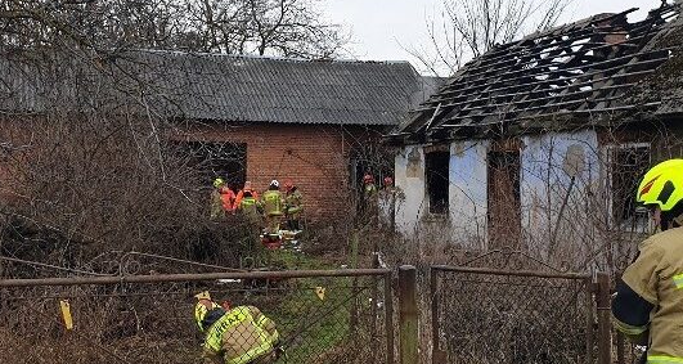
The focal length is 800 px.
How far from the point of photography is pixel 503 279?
6837 mm

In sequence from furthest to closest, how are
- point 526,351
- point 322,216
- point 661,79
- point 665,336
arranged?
point 322,216
point 661,79
point 526,351
point 665,336

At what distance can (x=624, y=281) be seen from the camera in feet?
11.4

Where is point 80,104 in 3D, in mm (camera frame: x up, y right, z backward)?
(804, -2720, -8450)

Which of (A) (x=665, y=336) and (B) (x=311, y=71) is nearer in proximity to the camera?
(A) (x=665, y=336)

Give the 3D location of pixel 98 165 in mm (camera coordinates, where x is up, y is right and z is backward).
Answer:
(183, -2657, -8863)

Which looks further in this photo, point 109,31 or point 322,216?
point 322,216

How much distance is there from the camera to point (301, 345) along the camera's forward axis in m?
6.29

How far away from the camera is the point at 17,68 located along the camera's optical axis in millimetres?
8021

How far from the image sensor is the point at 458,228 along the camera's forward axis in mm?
13990

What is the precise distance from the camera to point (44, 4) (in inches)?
294

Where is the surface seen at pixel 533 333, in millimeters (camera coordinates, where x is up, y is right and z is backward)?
(-1019, 1287, -5362)

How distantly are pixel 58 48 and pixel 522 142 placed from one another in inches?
288

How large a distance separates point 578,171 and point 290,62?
14.8 meters

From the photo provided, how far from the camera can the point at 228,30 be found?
25541mm

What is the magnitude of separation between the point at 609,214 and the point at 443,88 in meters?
8.71

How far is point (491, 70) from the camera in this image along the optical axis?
51.8ft

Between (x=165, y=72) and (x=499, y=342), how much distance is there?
16.7ft

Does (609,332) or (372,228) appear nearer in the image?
(609,332)

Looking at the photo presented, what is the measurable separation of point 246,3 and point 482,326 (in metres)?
29.0

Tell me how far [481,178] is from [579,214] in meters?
4.95

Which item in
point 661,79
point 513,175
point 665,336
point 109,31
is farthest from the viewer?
point 513,175

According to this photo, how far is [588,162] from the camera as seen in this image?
10.3m
